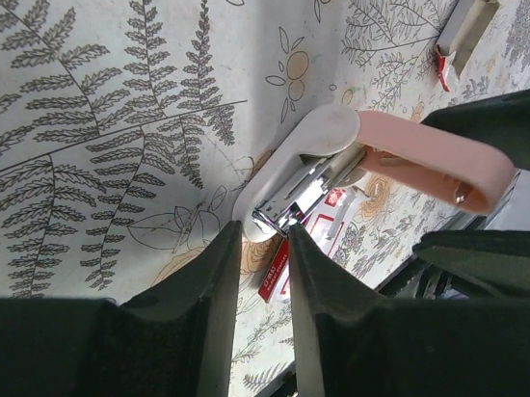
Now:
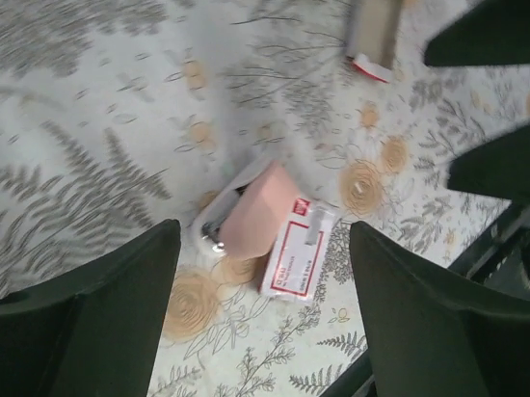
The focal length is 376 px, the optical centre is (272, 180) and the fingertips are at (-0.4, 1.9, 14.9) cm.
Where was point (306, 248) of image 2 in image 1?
[326, 242]
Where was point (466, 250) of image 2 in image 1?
[401, 264]
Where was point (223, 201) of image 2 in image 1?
[284, 171]
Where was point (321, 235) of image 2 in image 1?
[340, 229]
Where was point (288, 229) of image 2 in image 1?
[316, 222]
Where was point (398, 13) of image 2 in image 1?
[486, 23]
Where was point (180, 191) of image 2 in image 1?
[246, 138]
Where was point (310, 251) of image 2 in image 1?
[328, 245]
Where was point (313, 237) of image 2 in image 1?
[334, 230]
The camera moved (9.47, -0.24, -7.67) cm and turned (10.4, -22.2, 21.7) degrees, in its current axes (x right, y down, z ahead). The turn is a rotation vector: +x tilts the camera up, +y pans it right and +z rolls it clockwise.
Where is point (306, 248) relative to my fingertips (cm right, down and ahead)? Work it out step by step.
Same point in image 1: (326, 242)
Lens distortion: small
With the camera's turn undone = (326, 242) rotated by (-10.4, 22.2, -21.7) degrees = (536, 269)
Disparity in x = 536 − 306 = 230 px
Pixels from centre = 536 − 272 = 264 px
Depth = (focal length × move right − pixels from centre × move ahead) ÷ disparity = (376 × 9.47 − 264 × (-7.67)) ÷ 230 = (3560.72 − (-2024.88)) ÷ 230 = 5585.6 ÷ 230 = 24.3 cm
Right of the camera = (x − centre x) × depth ÷ focal length = (306 − 272) × 24.3 ÷ 376 = 2.2 cm
Down from the camera = (y − centre y) × depth ÷ focal length = (248 − 180) × 24.3 ÷ 376 = 4.4 cm
Offset = (right, down, depth) − fingertips = (2.2, 4.4, 24.3) − (-0.4, 1.9, 14.9) = (2.6, 2.5, 9.4) cm
Is that point where the fingertips would close? no
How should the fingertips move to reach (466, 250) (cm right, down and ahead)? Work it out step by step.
Same point in image 1: (401, 264)
Lens distortion: small
With the camera's turn undone = (401, 264) rotated by (-10.4, 22.2, -21.7) degrees = (660, 266)
Disparity in x = 660 − 466 = 194 px
Pixels from centre = 660 − 272 = 388 px
Depth = (focal length × move right − pixels from centre × move ahead) ÷ disparity = (376 × 9.47 − 388 × (-7.67)) ÷ 194 = (3560.72 − (-2975.96)) ÷ 194 = 6536.68 ÷ 194 = 33.7 cm
Right of the camera ≈ 17.7 cm
Down from the camera ≈ 6.3 cm
Offset = (right, down, depth) − fingertips = (17.7, 6.3, 33.7) − (-0.4, 1.9, 14.9) = (18.1, 4.4, 18.8) cm
Is that point where the fingertips would close? no
